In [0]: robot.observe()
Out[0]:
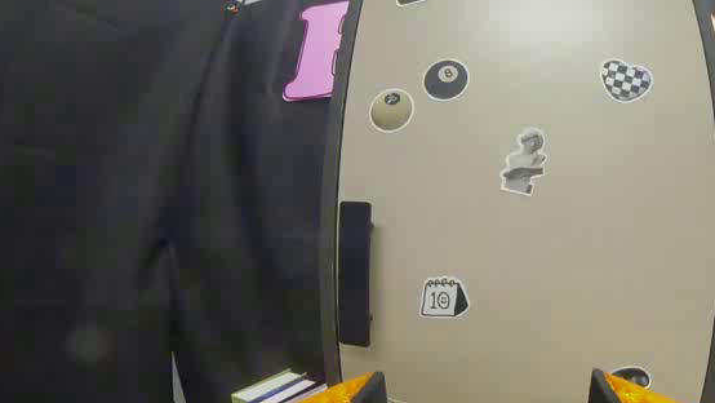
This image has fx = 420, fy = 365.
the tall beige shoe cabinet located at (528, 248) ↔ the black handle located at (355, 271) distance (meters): 0.158
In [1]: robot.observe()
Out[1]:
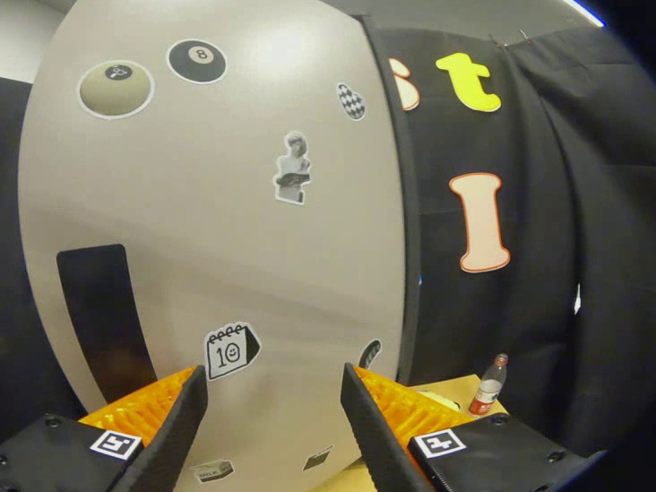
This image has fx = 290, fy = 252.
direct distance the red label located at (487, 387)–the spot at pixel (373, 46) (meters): 0.756
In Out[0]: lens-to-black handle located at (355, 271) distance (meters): 0.387
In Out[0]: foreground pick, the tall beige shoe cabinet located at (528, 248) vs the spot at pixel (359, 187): tall beige shoe cabinet located at (528, 248)
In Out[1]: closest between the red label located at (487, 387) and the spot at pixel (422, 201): red label located at (487, 387)
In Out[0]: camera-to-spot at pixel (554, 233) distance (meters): 0.329
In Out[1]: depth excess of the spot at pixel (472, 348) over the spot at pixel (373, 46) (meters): 0.456
